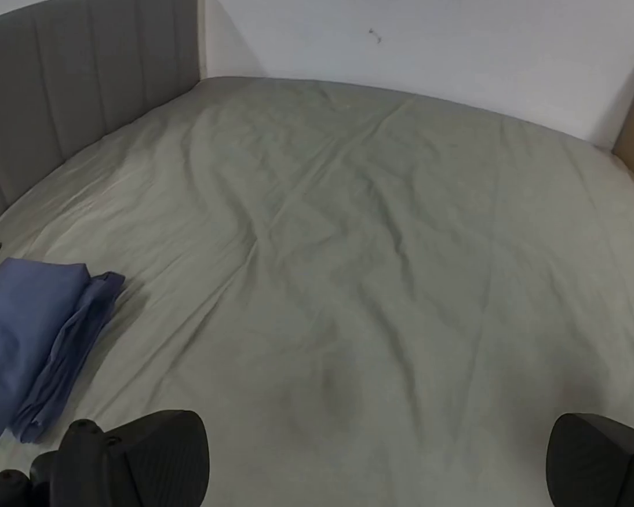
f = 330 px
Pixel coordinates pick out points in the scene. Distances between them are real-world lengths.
Straight-line distance, the spot at x=385, y=120 to the spot at x=194, y=80: 69 centimeters.
Checking the spot at x=272, y=15 against the spot at x=292, y=358, the farther from the camera turns out to be the spot at x=272, y=15.
Seen from the camera, the spot at x=194, y=80 lies at a depth of 97 centimeters.
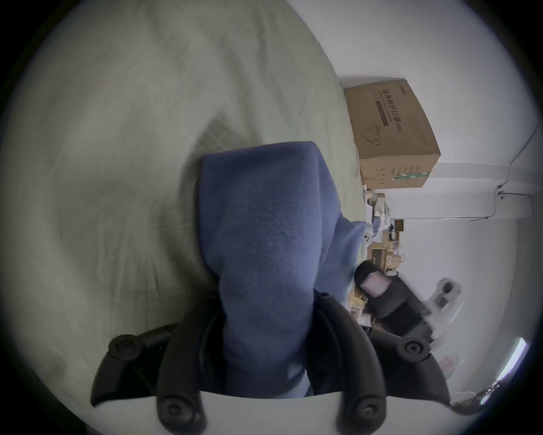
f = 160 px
Straight-line distance, the spot at x=142, y=200 to the spot at x=157, y=139: 3 centimeters.
Checking the spot at x=349, y=158 against the spot at x=300, y=122, the farther from the camera turns out to be the spot at x=349, y=158.
Seen from the camera, the spot at x=223, y=109 lies at a depth of 8 centimeters.
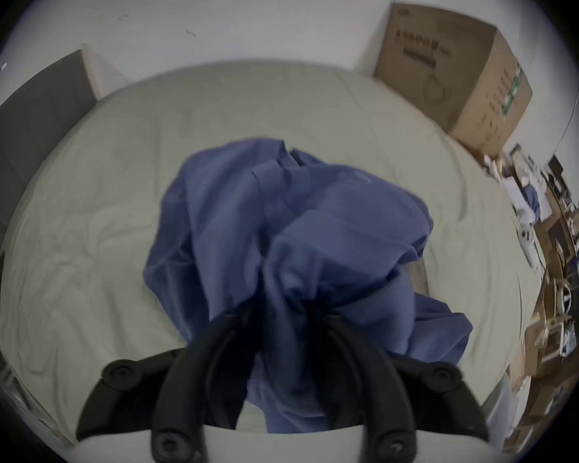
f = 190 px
Straight-line distance, the spot at x=372, y=119 to the spot at x=147, y=221: 59 centimeters.
Checking the spot at x=147, y=221 against the spot at x=372, y=119, the farther from the camera turns out to be the spot at x=372, y=119.
Seen from the camera, the spot at x=245, y=65 lies at a depth of 61 centimeters.
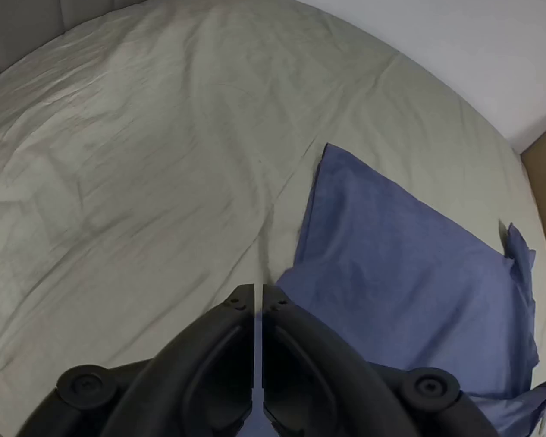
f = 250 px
Straight-line distance, the spot at x=390, y=295 to the spot at x=119, y=341: 26 centimeters.
Checking the spot at x=341, y=165 against the spot at x=390, y=295, the farther from the camera turns out to be the spot at x=341, y=165.
Seen from the camera, the spot at x=353, y=99 lies at a depth of 37 centimeters.
